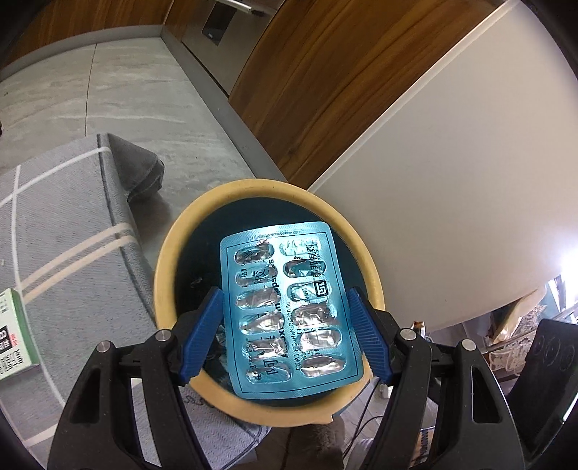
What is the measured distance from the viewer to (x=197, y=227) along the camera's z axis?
0.189 metres

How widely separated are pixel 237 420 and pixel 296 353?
0.127 m

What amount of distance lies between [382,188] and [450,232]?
108 mm

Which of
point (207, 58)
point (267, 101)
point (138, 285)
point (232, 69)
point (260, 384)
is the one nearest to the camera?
point (260, 384)

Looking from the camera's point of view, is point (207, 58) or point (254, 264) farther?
point (207, 58)

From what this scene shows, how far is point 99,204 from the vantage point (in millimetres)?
163

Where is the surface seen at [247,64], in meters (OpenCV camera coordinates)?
(-0.104, -0.473, 0.465)

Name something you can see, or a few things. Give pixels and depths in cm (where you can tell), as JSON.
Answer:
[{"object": "grey checked cloth", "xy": [65, 224]}, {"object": "blue blister pack", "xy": [285, 311], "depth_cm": 10.8}]

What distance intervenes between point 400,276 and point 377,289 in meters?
0.055

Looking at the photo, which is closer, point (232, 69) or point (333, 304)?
point (333, 304)

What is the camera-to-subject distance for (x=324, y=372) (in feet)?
0.297

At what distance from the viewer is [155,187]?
1.200 feet

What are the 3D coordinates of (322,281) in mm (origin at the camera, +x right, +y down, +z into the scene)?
(20, 23, 116)

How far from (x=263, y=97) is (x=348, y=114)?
241 mm

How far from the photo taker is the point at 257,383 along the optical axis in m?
0.091

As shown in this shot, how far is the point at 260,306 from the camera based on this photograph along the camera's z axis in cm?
11.0

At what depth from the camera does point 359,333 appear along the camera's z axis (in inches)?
3.63

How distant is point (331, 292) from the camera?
0.113 meters
